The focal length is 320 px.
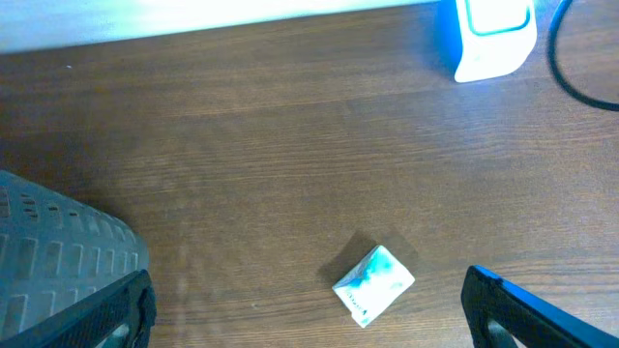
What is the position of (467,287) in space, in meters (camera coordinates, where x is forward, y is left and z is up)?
(0.091, -0.046, -0.033)

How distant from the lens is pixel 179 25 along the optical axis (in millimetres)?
479

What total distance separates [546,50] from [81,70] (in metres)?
0.690

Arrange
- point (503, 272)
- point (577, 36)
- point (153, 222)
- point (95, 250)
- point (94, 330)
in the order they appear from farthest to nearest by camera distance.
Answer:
point (577, 36)
point (153, 222)
point (503, 272)
point (95, 250)
point (94, 330)

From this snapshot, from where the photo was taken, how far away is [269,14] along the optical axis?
47.4cm

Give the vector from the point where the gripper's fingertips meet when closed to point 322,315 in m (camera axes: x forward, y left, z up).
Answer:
(0.264, -0.015, -0.128)

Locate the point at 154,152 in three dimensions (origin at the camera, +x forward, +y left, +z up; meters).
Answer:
(0.433, 0.217, 0.032)

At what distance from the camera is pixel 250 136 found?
43.0cm

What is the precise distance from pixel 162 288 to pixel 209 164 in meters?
0.164

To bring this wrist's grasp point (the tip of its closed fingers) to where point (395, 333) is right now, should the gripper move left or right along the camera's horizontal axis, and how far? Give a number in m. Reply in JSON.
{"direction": "right", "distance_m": 0.095}

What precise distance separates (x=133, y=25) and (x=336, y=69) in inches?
12.41

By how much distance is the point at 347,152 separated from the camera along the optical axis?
414 millimetres

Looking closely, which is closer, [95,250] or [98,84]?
[95,250]

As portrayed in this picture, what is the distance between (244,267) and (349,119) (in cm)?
23.5

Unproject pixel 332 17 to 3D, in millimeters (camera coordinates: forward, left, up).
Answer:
(477, -33, 240)

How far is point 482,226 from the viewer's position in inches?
14.79

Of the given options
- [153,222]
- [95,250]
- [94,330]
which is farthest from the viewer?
[153,222]

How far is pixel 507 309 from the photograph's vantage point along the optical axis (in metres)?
0.073

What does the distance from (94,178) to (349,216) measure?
351mm

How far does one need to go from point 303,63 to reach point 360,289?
317 mm

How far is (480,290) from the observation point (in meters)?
0.084

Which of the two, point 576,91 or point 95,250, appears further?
point 576,91

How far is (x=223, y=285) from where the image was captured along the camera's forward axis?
0.376 meters

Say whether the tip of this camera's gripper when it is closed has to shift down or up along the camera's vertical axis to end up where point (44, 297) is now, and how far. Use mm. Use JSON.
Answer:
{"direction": "down", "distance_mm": 50}

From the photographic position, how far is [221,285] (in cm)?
37.6

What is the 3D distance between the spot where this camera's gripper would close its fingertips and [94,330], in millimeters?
54

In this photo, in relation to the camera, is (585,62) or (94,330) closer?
(94,330)
